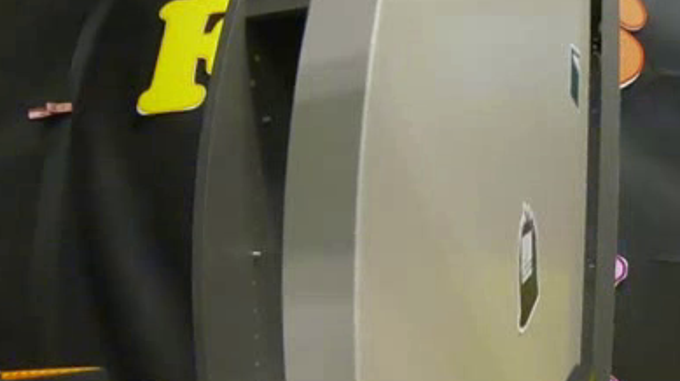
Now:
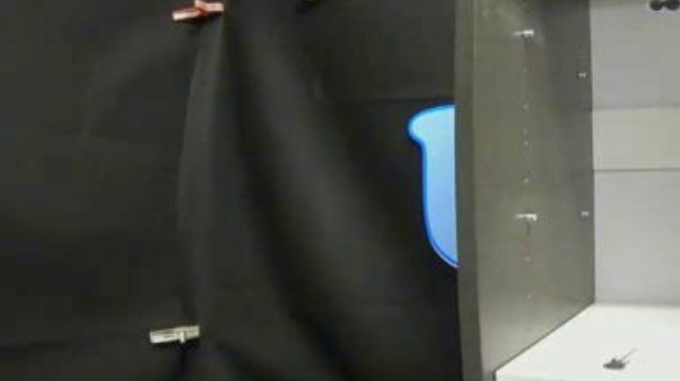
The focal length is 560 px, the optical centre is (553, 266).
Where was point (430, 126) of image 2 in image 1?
hidden
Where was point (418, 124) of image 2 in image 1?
hidden
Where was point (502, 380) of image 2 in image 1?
out of view
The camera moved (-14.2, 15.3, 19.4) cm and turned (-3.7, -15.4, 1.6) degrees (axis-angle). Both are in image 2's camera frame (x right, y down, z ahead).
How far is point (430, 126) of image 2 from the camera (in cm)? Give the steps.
Same point in image 1: hidden, so can't triangulate
Depth ~ 79.1 cm
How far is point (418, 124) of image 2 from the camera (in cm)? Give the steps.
Same point in image 1: hidden, so can't triangulate
Depth ~ 79.6 cm
